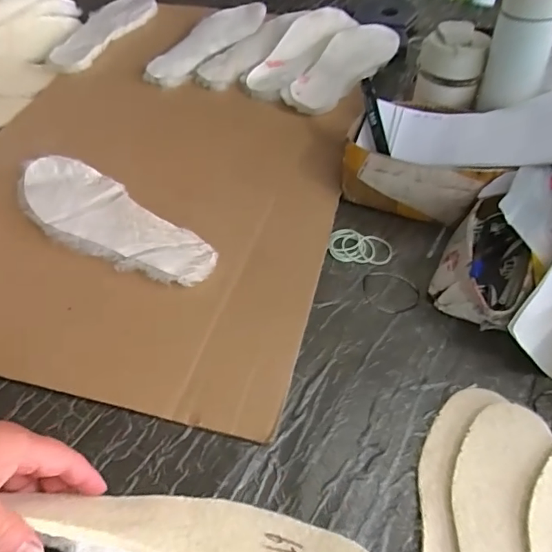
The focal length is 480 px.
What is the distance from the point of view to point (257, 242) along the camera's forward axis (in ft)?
1.868

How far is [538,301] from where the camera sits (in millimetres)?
445

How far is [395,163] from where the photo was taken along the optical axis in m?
0.537

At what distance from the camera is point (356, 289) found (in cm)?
53.4

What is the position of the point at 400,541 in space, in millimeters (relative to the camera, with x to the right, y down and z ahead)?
(96, 203, 369)

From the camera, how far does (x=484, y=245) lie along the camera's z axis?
0.512m

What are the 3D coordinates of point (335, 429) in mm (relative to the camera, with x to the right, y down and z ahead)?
(53, 137, 431)

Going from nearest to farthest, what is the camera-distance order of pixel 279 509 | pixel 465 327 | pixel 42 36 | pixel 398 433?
pixel 279 509
pixel 398 433
pixel 465 327
pixel 42 36

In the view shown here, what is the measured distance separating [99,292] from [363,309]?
0.282 meters

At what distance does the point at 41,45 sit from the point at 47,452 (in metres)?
0.790

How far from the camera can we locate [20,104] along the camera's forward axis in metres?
0.754

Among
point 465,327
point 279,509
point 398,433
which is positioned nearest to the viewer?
point 279,509

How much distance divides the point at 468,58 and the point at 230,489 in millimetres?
534

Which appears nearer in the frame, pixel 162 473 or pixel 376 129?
pixel 162 473

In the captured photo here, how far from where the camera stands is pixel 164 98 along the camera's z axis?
2.565ft

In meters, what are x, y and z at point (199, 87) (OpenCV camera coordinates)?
(-0.122, -0.303, 0.775)

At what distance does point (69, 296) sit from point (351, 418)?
31.5cm

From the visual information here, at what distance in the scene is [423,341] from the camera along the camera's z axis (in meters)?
0.488

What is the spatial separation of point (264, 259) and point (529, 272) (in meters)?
0.270

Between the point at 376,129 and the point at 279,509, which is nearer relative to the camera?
the point at 279,509

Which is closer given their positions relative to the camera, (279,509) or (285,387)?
(279,509)

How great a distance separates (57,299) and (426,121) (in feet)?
1.591

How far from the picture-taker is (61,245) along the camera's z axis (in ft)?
1.809
